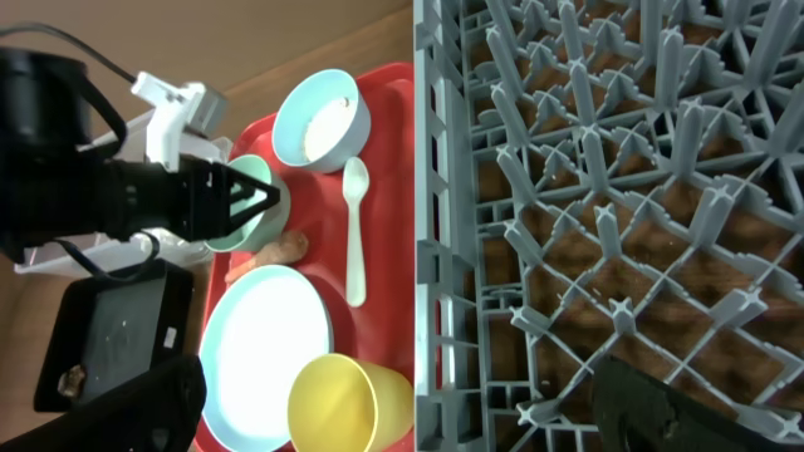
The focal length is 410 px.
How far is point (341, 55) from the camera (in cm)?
53.2
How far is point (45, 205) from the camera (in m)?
0.265
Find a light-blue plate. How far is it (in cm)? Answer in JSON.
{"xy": [269, 327], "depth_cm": 43.4}
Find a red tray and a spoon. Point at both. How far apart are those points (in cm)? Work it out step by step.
Red tray: at (372, 328), depth: about 37.5 cm
Spoon: at (356, 171), depth: about 43.5 cm
Gap across the image: about 15.4 cm
Depth gap = 43.5 - 37.5 = 6.0 cm
Distance = sqrt(gap across the image^2 + depth gap^2) = sqrt(15.4^2 + 6.0^2) = 16.5 cm
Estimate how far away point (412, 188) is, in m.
0.402
